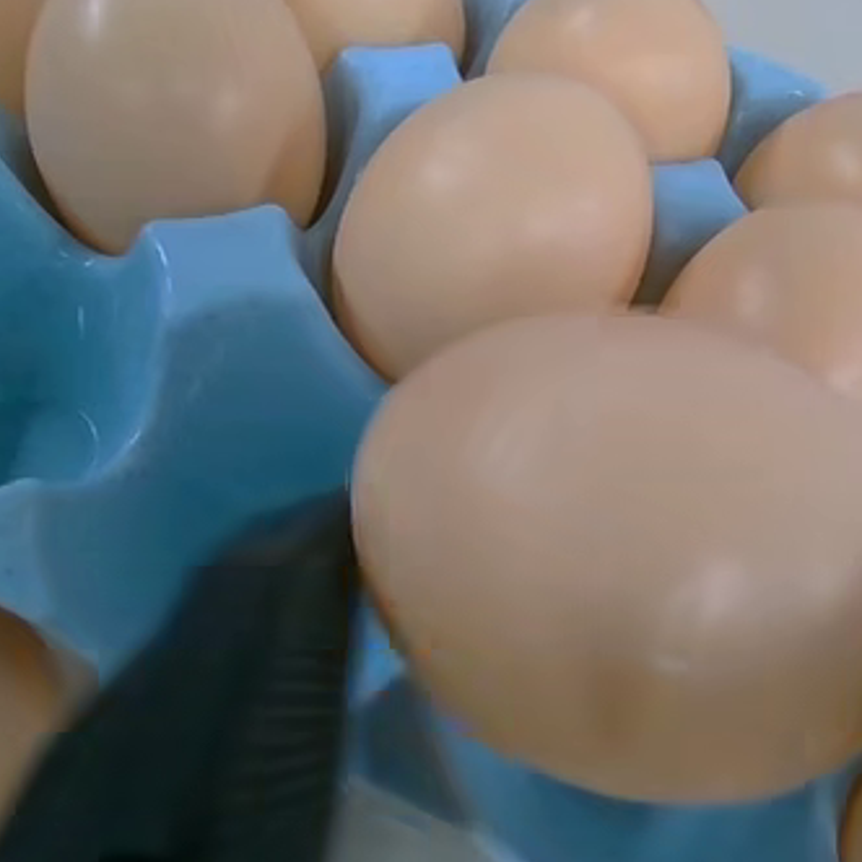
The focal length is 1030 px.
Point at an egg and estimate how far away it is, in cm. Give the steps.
Location: (172, 89)
Endpoints: (30, 102), (310, 61)
Apparent span = sqrt((310 - 30)^2 + (102 - 61)^2) = 283 px
Physical span: about 3.8 cm
Depth = focal length * physical span / apparent span = 1030 * 3.8 / 283 = 13.8 cm
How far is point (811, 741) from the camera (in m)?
0.085
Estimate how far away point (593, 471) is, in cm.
8.2
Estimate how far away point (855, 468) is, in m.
0.088
